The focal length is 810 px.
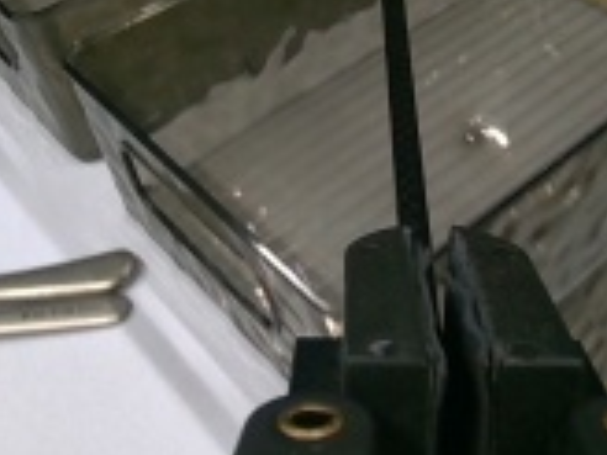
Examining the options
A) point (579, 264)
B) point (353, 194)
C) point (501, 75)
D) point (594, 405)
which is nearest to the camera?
point (594, 405)

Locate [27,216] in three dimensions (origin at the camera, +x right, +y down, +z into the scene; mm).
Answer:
(-113, -4, 338)

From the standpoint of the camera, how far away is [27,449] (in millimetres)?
267

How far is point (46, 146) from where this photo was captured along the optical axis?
36.5 cm

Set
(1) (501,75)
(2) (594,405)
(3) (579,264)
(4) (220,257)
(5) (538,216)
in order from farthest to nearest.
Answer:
1. (1) (501,75)
2. (3) (579,264)
3. (4) (220,257)
4. (5) (538,216)
5. (2) (594,405)

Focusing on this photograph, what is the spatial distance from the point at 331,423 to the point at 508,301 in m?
0.03

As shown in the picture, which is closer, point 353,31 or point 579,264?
point 579,264

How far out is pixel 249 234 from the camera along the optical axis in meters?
0.21

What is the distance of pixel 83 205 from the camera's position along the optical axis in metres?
0.34

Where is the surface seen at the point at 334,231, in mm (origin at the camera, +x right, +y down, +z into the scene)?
(13, 2, 313)

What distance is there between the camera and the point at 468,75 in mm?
364

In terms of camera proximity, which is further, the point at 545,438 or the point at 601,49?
the point at 601,49

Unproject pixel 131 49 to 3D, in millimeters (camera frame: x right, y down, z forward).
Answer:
(-62, -64, 297)

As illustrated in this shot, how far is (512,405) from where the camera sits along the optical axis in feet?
0.24

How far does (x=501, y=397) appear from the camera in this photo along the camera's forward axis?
2.85 inches

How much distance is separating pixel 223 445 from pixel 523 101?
0.645 feet

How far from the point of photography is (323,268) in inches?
11.93

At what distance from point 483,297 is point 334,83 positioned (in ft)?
0.97

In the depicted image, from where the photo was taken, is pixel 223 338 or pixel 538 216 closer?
pixel 538 216

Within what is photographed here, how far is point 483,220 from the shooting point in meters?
0.21

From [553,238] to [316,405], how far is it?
0.19 meters

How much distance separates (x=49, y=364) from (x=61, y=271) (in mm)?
38

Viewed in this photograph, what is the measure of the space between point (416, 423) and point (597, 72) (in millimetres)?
320
